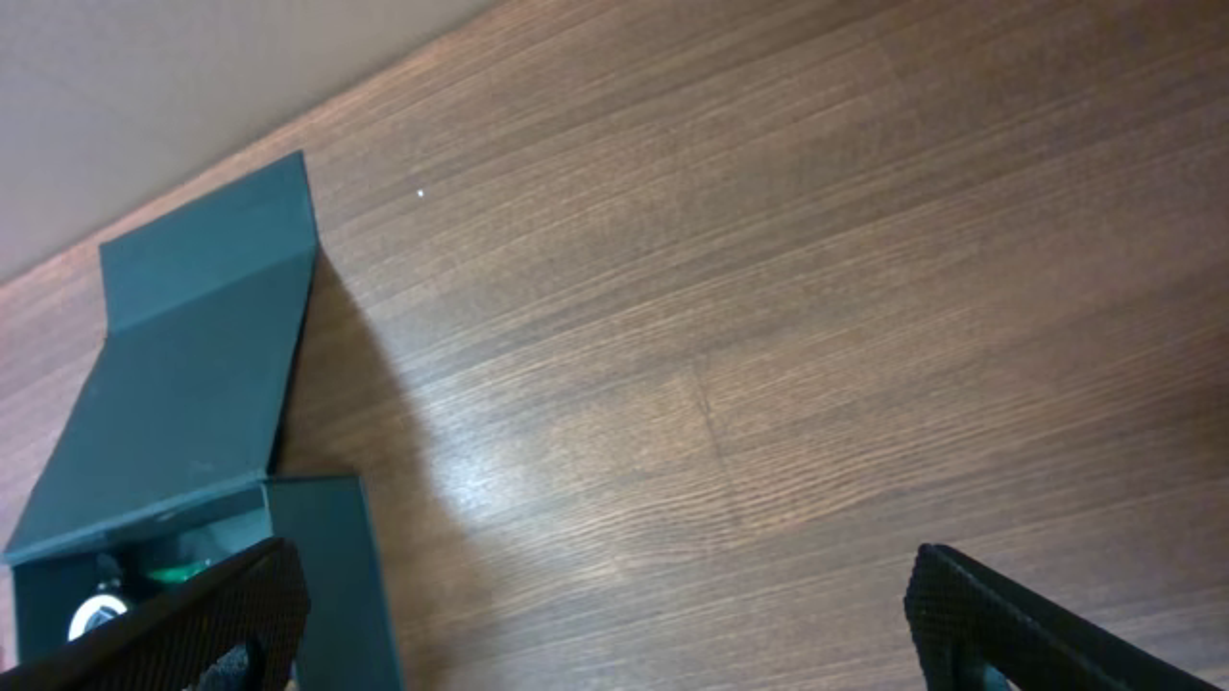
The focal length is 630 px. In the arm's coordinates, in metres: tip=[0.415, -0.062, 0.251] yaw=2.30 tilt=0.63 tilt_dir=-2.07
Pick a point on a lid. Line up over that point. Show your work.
Lid: pixel (164, 444)
Going straight down, the gripper lands at: (722, 480)
Offset right in the image ≈ -0.332 m
Offset up in the image ≈ 0.015 m
Image right, in the arm's axes = (cos(yaw), sin(yaw)) = (cos(2.30), sin(2.30)) = (-0.666, 0.746)
Image up, in the arm's axes = (-sin(yaw), cos(yaw)) = (-0.746, -0.666)
Move = offset right · image right + offset up · image up = -0.332 · (-0.666, 0.746) + 0.015 · (-0.746, -0.666) = (0.210, -0.258) m
New position = tip + move = (0.415, -0.062) + (0.210, -0.258) = (0.625, -0.320) m
Distance to move = √(0.210² + (-0.258)²) = 0.333 m
Lined up before the move (within 0.02 m)? 0.333 ≥ 0.02, so no
